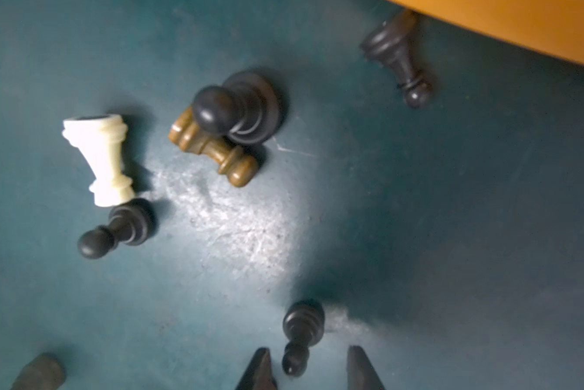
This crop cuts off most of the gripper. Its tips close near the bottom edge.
From where the picture was taken, the fallen black pawn is about 4 inches away.
